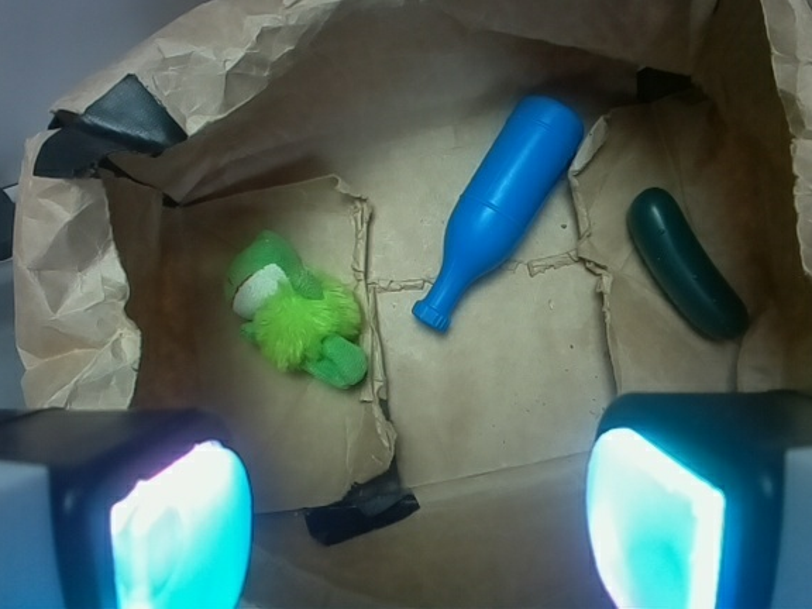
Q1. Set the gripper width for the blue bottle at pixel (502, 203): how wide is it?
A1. 0.031 m

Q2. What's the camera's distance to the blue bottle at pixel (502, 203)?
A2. 0.195 m

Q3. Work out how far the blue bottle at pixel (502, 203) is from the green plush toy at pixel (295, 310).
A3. 0.096 m

